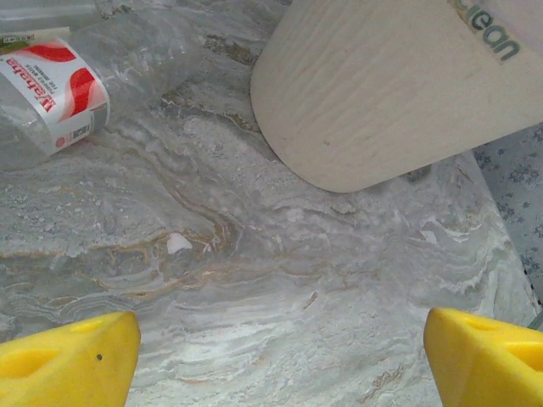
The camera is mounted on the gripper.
How far in the gripper's pointing direction does the white printed label at x=47, y=72 lie beyond the fingertips?
=> 16.5 cm
How far does the hand need to go straight ahead to be even with the bottle at x=64, y=89?
=> 16.3 cm
left or right to line up w/ the white printed label at x=47, y=72?
=> left
How far sideways must you move the gripper to be aligned with the bottle at x=64, y=89?
=> left 14.5 cm
